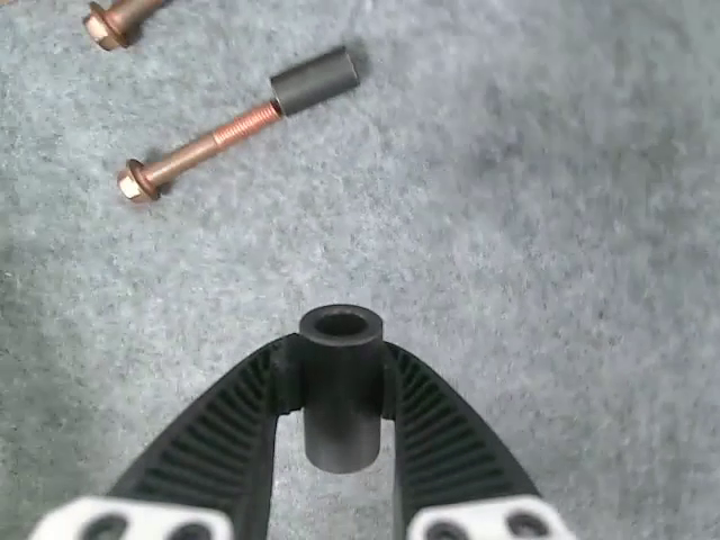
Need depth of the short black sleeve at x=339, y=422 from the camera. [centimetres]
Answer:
12.0 centimetres
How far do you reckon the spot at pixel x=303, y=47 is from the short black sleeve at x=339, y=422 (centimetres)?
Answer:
16.6 centimetres
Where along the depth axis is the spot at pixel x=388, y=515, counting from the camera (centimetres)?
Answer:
24.2 centimetres
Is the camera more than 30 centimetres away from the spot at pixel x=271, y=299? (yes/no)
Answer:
no
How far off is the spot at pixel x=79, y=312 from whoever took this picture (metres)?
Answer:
0.243 metres
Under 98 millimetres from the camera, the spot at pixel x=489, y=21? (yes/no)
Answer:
no
